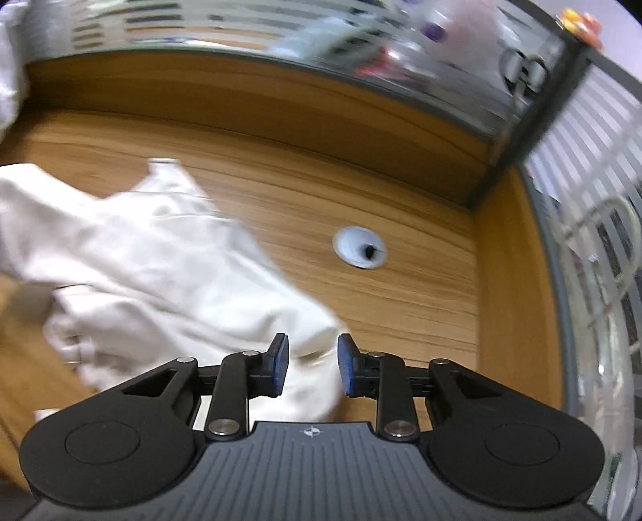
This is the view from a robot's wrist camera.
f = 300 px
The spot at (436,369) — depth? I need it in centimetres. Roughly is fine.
9 cm or so.

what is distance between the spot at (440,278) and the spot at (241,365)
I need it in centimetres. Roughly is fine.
34 cm or so.

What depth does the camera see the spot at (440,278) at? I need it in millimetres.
About 367 mm.

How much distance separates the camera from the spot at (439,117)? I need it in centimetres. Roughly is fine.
Somewhere near 35 cm.

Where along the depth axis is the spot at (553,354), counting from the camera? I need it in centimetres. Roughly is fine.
I'd estimate 23 cm.

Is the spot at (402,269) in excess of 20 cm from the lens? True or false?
true

